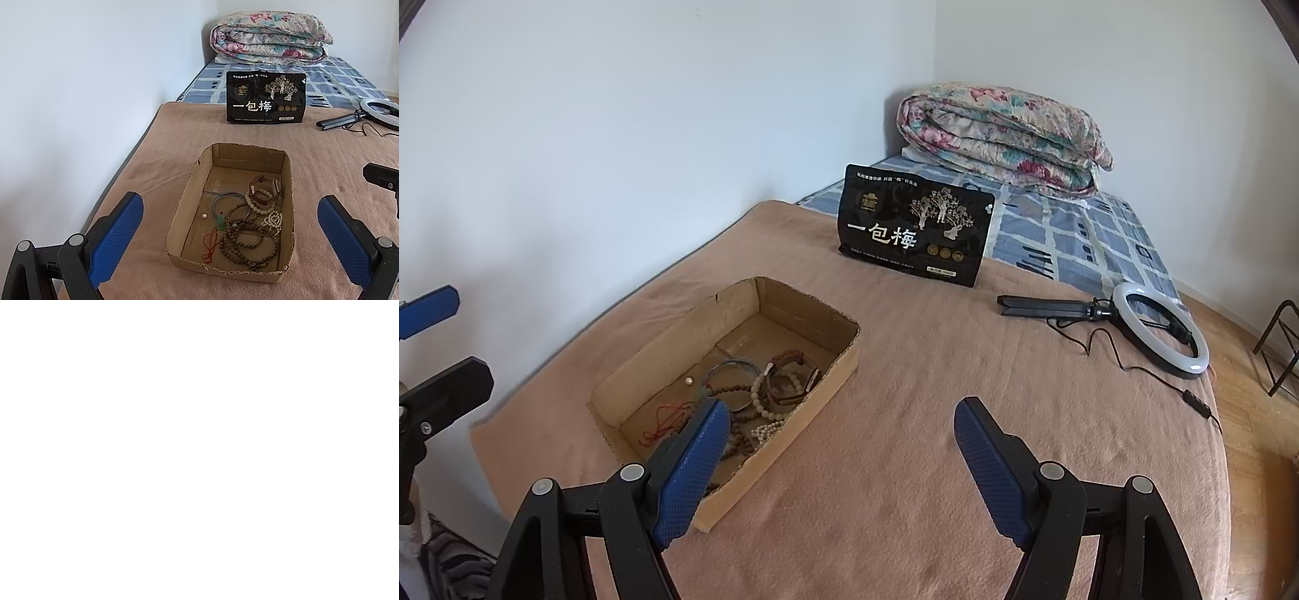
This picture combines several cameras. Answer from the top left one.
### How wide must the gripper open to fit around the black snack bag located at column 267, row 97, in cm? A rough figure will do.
approx. 15cm

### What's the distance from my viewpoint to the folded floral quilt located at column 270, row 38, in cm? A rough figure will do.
approx. 116cm

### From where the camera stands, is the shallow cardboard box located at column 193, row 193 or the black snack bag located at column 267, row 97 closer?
the shallow cardboard box

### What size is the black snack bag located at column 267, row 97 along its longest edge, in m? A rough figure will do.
approx. 0.24m

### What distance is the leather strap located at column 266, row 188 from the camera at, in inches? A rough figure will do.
approx. 16in

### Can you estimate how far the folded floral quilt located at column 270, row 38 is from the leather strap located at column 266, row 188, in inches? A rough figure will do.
approx. 40in

